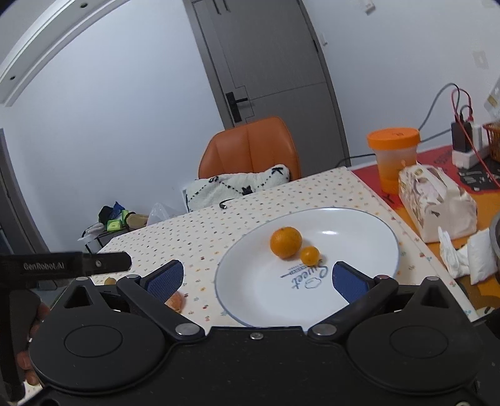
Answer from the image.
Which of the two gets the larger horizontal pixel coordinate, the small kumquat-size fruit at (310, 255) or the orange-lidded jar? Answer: the orange-lidded jar
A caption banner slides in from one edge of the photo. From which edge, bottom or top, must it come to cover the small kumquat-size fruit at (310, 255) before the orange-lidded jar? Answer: bottom
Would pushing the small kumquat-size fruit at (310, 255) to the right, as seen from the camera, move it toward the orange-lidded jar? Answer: yes
